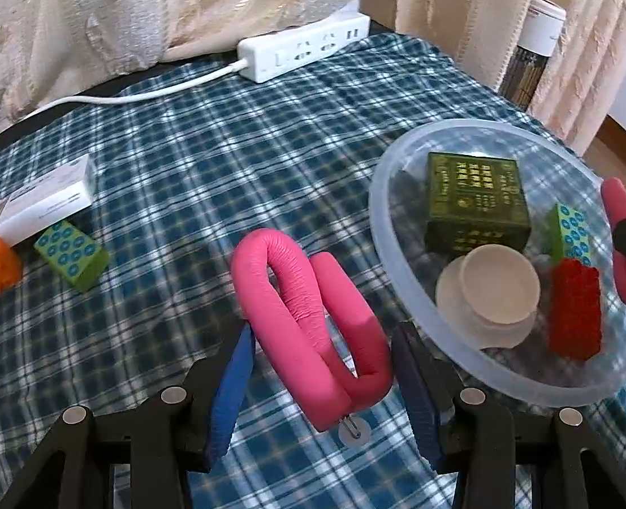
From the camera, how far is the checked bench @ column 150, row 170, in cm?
24.8 centimetres.
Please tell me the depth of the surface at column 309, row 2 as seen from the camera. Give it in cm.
27.2 centimetres.
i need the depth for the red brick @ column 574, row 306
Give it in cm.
16.6 centimetres.
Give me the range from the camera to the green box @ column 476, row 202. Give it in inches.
7.4 inches.
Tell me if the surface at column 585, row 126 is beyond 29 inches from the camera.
Yes.
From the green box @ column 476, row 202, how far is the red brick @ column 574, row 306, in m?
0.091 metres.
